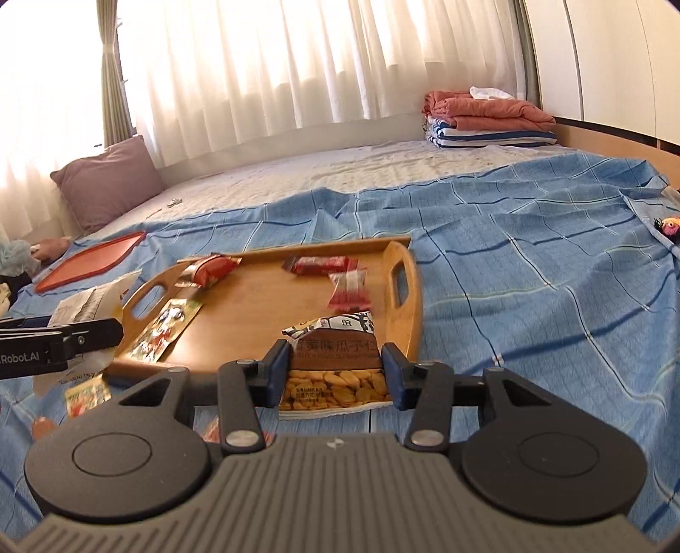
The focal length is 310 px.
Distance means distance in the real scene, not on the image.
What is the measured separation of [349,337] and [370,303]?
0.614ft

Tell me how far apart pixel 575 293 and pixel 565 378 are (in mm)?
101

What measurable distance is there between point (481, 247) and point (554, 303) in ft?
0.557

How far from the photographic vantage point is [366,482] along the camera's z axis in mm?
45

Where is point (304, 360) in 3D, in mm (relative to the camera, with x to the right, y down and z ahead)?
(-14, 39, 134)

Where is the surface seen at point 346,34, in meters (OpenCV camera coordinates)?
(0.051, -1.153, 1.237)

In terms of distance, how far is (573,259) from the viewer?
1.102ft

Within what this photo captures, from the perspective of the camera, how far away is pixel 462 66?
4.286ft

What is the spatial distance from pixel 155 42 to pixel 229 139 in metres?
0.812

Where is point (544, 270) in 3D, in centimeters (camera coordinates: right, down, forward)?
(25.4, 0.0, 32.7)

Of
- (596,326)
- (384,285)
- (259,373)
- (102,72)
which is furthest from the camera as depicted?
(102,72)

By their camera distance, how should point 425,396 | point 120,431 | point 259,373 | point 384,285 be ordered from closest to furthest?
point 120,431 < point 425,396 < point 259,373 < point 384,285

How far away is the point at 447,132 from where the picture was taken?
3.663 feet

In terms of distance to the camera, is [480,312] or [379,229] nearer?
[480,312]

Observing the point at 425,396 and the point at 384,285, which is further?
the point at 384,285

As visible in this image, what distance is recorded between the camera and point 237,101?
56.87 inches

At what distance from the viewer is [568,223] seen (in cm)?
42.5

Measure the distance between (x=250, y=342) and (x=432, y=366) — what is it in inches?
9.94

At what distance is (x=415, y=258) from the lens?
41.1 cm

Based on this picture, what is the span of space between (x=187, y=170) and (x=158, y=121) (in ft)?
1.196

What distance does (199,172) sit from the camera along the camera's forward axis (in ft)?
5.381

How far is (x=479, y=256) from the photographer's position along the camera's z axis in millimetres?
387

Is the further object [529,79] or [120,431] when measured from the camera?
[529,79]
